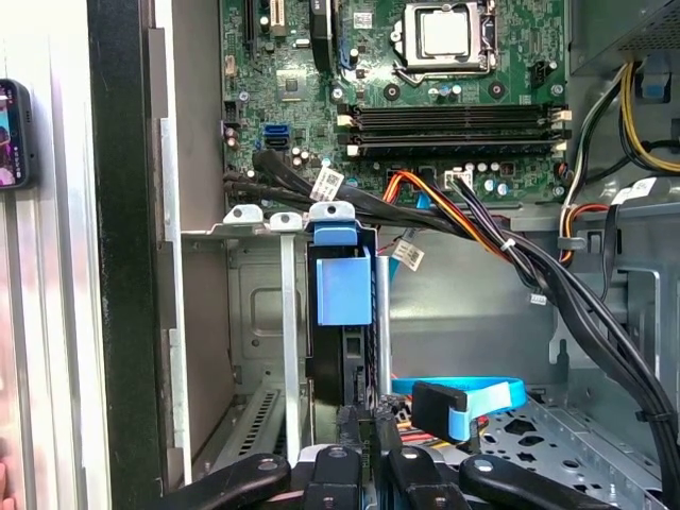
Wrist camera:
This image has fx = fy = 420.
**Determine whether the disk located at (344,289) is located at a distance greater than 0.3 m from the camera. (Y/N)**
N.

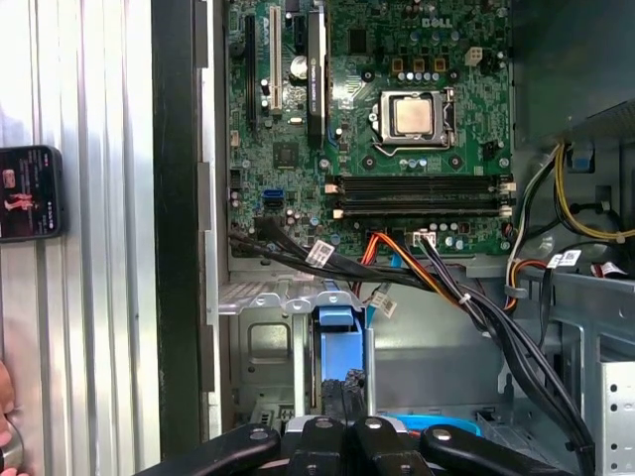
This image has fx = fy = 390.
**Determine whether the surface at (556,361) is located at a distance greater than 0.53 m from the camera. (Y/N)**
N.

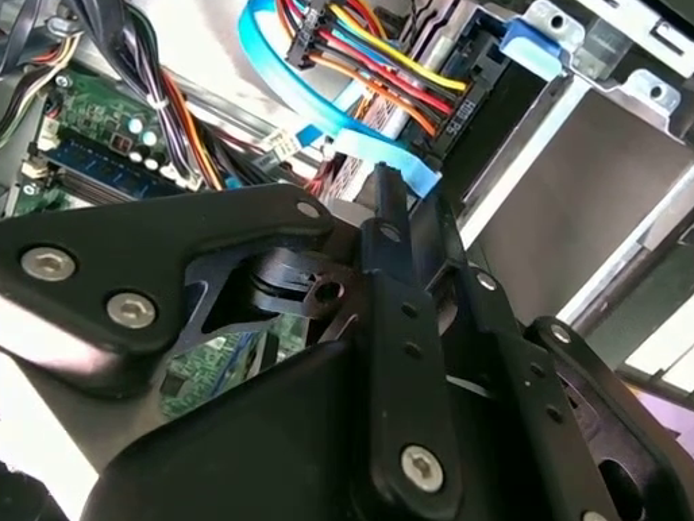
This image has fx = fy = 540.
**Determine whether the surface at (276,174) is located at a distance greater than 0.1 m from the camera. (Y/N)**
Y.

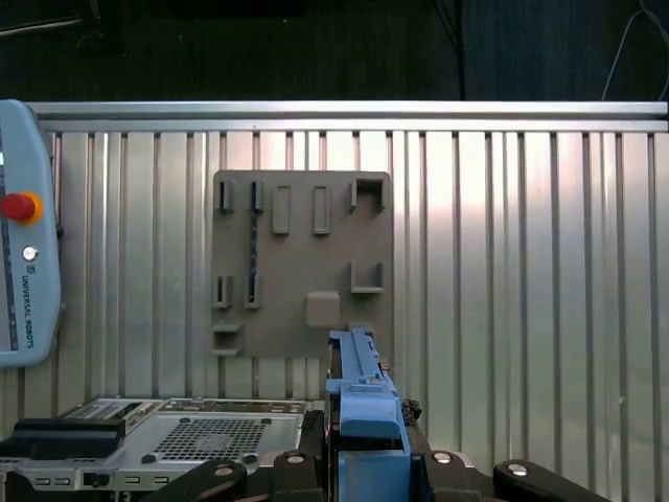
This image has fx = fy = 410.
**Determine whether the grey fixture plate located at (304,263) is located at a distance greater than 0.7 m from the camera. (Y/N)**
N.

